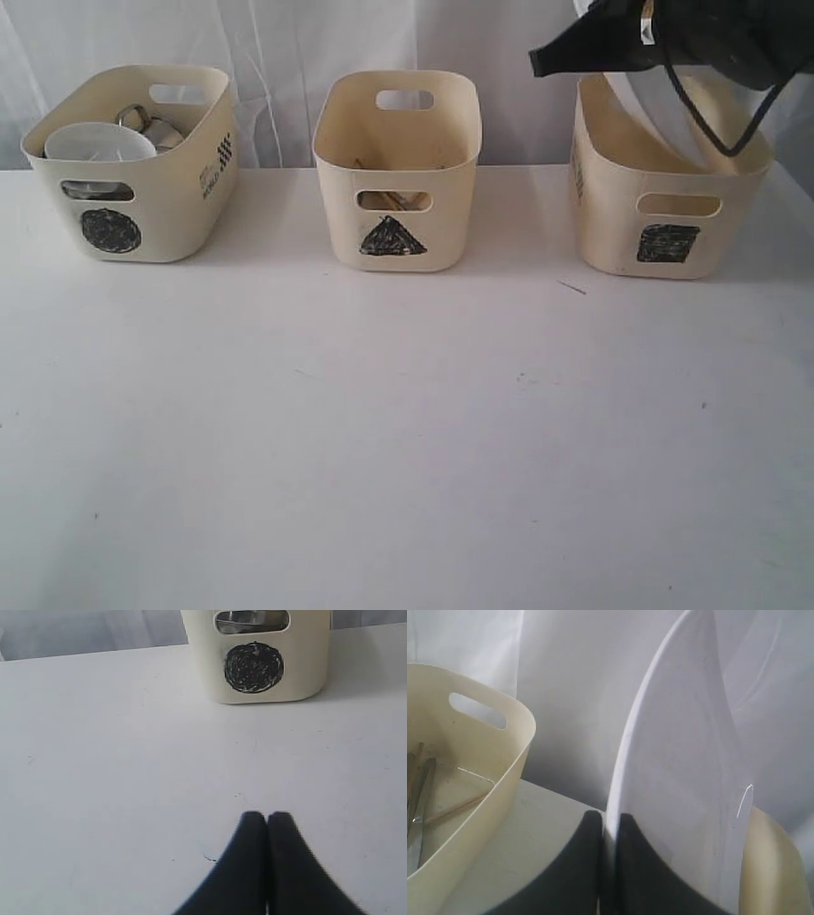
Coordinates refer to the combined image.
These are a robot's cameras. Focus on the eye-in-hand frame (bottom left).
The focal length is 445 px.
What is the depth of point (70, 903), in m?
0.313
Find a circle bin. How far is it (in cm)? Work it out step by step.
Location: (262, 628)
Edges: (185, 623), (330, 615)
Apparent span = √((330 - 185)² + (623 - 615)²) = 145 px
Real span ≈ 15.7 cm
Distance = focal length · real span / apparent span = 445 · 15.7 / 145 = 48.2 cm
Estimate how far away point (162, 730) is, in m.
0.502
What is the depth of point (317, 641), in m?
0.486
